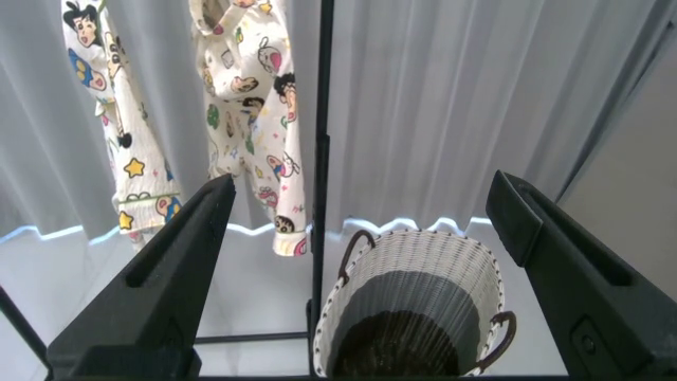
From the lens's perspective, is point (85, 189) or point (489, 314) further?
point (85, 189)

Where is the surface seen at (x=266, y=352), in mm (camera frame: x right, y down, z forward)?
(-209, 490, 1031)

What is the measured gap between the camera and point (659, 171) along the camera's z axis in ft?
3.331

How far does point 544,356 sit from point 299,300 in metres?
0.831

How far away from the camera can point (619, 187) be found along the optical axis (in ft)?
3.730

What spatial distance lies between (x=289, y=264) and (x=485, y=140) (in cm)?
93.2

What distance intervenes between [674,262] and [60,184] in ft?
6.824

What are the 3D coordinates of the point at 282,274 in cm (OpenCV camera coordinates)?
(-19.6, 31.4, 128.4)

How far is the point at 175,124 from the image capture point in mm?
1208

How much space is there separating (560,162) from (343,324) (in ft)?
4.055

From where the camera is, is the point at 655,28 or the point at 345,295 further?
the point at 655,28

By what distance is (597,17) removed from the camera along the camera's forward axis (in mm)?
1151

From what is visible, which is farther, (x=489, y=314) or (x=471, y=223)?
(x=471, y=223)

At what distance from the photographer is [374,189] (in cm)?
144.4

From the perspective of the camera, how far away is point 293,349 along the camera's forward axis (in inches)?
41.26

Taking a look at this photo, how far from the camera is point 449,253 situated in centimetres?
93.3

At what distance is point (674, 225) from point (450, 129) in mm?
731

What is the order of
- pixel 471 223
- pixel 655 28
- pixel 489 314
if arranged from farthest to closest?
pixel 471 223 → pixel 655 28 → pixel 489 314

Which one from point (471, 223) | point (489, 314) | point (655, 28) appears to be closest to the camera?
point (489, 314)

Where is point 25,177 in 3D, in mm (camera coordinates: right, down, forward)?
(-1148, -50, 1256)

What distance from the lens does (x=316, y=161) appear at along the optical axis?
0.668 metres

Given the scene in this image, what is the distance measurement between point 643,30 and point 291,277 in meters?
1.471

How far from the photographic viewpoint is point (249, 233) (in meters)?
1.445
